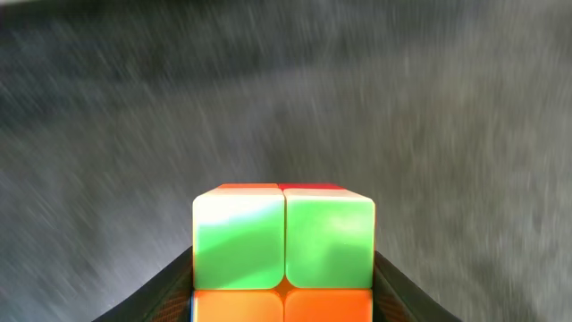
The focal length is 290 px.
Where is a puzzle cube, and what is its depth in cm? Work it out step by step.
Pixel: (239, 210)
Opposite edges: (193, 237), (284, 237)
Size in the image = 284 - 193 = 91 px
Real size ≈ 2.5 cm
Depth = focal length × real size / size in the image = 290 × 2.5 / 91 = 8.0 cm
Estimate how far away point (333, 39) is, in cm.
22.3
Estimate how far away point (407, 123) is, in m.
0.214
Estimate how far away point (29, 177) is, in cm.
19.6
